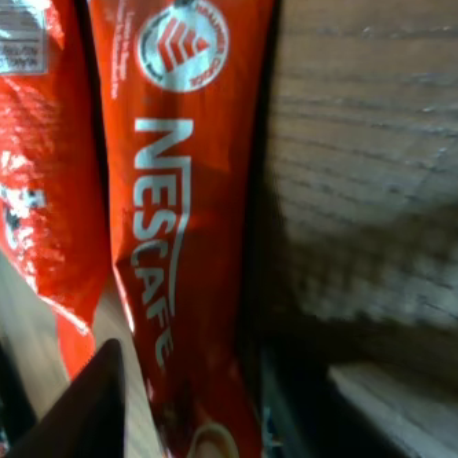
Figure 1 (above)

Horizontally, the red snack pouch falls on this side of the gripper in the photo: left
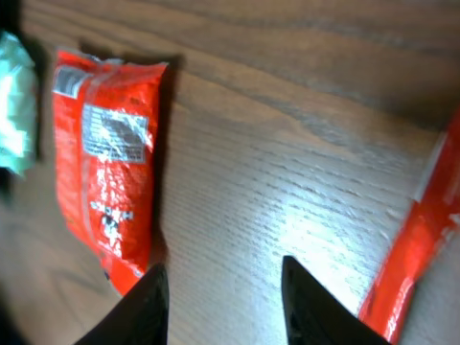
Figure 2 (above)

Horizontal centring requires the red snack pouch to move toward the right.
